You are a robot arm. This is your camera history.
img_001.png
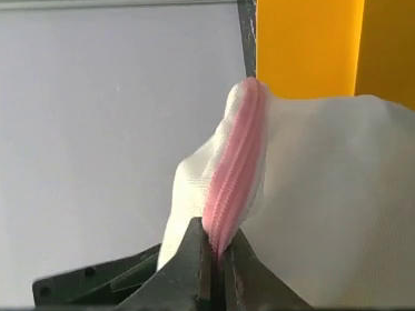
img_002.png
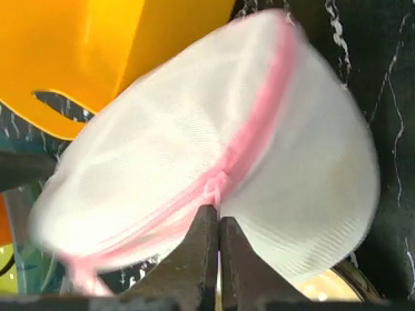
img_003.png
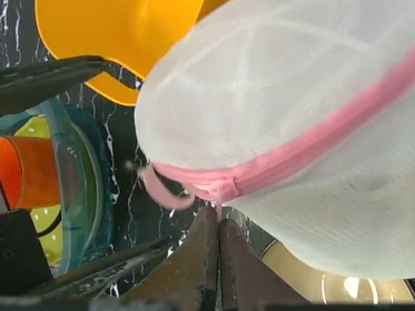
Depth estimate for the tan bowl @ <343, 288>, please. It's 12.3 inches away.
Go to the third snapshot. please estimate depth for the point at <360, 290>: The depth is 12.0 inches.
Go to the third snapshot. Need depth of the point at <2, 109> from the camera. I'd estimate 7.5 inches.
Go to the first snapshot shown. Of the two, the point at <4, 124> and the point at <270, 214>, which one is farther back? The point at <4, 124> sits farther back.
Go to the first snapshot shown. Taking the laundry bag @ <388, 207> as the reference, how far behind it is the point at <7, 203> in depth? 28.6 inches more distance.
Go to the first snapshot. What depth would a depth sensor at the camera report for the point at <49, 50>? 36.6 inches from the camera.
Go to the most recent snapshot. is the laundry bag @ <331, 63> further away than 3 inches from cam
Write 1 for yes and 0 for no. 1
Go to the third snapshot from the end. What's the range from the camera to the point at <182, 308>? Close to 2.8 inches.
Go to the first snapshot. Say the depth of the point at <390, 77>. Estimated at 11.4 inches.
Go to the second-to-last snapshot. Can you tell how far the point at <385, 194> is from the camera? Depth: 12.1 inches.
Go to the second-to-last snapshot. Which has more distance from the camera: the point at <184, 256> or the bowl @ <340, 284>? The more distant is the bowl @ <340, 284>.
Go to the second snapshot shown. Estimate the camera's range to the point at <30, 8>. Its depth is about 17.0 inches.
